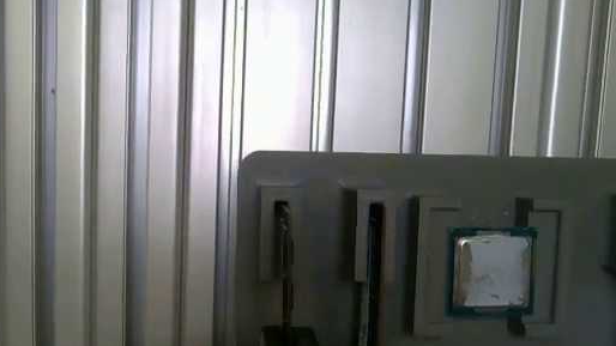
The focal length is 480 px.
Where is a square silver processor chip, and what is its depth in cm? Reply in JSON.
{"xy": [493, 261], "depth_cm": 18.9}
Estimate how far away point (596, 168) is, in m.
0.20
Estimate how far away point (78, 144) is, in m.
0.20
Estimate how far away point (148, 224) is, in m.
0.20
